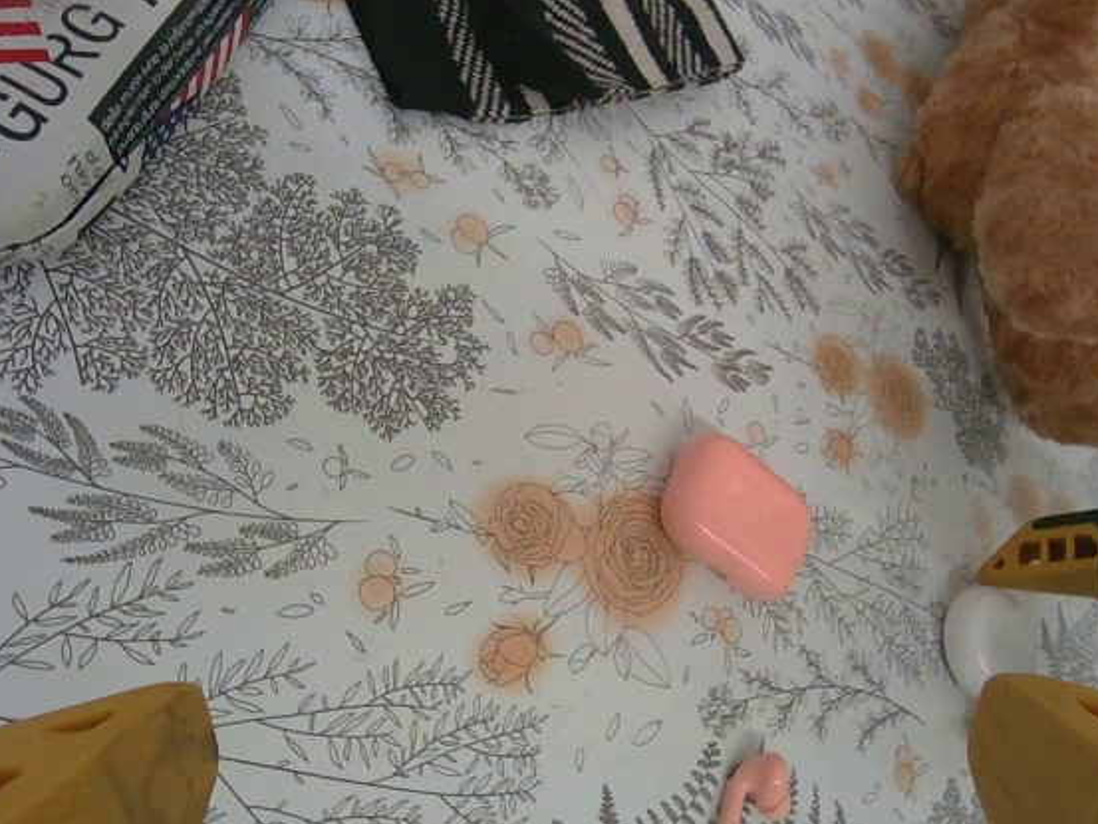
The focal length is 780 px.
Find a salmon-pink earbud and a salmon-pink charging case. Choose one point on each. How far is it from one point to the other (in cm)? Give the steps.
Salmon-pink earbud: pixel (757, 791), depth ≈ 26.1 cm
Salmon-pink charging case: pixel (737, 515), depth ≈ 26.7 cm
Difference in the image plane ≈ 9.2 cm
Depth difference = 26.7 − 26.1 = 0.6 cm
Total distance = √(difference in the image plane² + depth difference²) = √(9.2² + 0.6²) = 9.2 cm
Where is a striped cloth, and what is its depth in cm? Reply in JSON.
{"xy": [525, 20], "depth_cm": 27.6}
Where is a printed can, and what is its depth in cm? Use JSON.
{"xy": [88, 70], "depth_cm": 17.4}
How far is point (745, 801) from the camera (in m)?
0.268
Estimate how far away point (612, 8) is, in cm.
29.6
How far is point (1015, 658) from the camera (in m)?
0.344
